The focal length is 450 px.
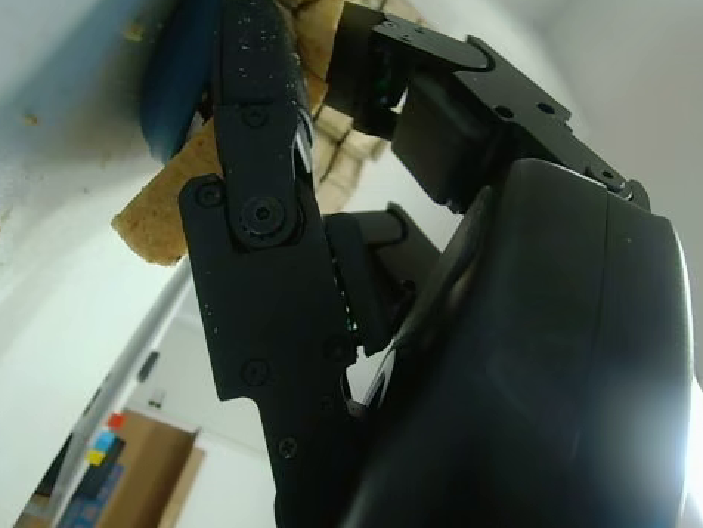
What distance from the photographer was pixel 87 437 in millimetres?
1019

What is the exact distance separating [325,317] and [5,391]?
15.4 centimetres

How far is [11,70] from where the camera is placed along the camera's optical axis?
0.216ft

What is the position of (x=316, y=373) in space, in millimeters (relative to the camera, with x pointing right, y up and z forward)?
(-6, -18, 73)

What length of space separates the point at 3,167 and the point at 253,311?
2.00 inches

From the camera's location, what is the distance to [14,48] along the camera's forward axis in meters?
0.06

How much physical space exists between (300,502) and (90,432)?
1.16m

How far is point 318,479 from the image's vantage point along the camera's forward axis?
0.230 ft

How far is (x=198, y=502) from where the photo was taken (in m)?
2.80

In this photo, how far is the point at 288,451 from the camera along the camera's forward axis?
7.1 centimetres

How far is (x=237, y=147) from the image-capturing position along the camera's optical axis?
0.08m

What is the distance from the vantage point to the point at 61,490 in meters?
1.17

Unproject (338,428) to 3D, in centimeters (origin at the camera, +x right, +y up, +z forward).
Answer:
(-0.2, -2.6, 7.1)

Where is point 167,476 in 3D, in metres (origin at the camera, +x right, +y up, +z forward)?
(-1.022, -1.187, 2.551)

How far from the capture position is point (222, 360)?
73 mm
